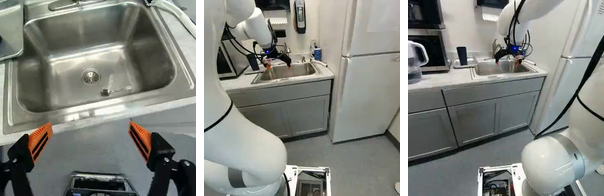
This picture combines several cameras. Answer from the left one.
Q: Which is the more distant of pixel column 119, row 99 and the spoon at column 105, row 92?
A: spoon at column 105, row 92
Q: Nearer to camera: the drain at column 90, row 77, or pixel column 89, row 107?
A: pixel column 89, row 107
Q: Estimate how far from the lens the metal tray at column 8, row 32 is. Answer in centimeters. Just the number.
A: 36.4
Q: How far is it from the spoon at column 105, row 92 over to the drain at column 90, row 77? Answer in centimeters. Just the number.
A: 12.3
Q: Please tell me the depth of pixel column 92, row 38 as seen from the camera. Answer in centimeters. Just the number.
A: 54.2
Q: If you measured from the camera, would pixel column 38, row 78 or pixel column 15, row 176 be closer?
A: pixel column 15, row 176
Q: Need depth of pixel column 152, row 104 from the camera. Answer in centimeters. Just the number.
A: 31.9
